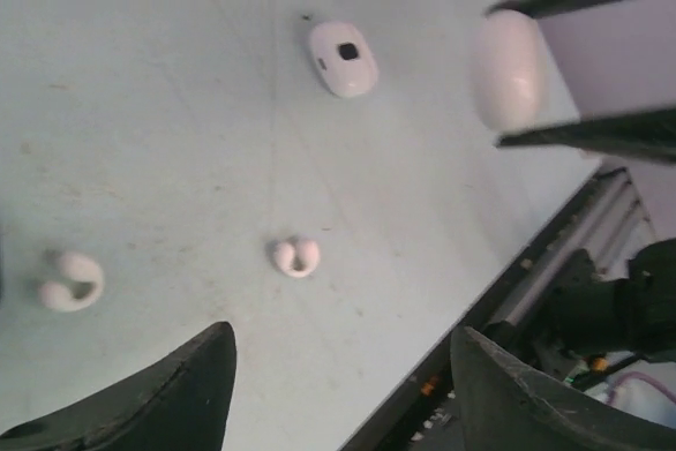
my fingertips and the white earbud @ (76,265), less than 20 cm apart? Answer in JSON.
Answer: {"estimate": true}
